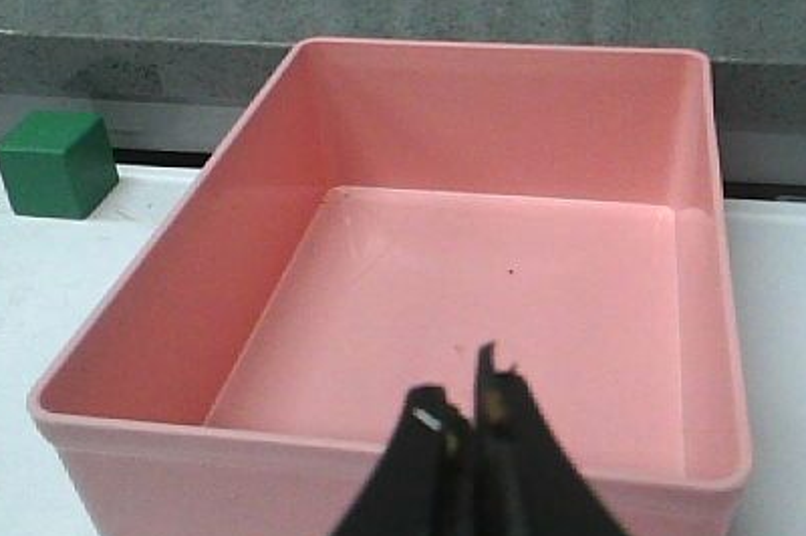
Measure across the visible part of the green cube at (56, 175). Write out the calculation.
Physical size ≈ 6.7 cm
Edge pixels: (56, 111), (56, 216)
Size in pixels = 216 - 111 = 105 px
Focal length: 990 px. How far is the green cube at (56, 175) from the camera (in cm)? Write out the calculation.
Distance from the camera = focal length × physical size / size in pixels = 990 × 6.7 / 105 = 63.2 cm
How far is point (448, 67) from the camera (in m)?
0.575
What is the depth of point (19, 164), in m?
0.605
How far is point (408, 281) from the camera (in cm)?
54.5
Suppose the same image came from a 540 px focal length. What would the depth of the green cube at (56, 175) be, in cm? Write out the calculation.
Distance from the camera = focal length × physical size / size in pixels = 540 × 6.7 / 105 = 34.5 cm
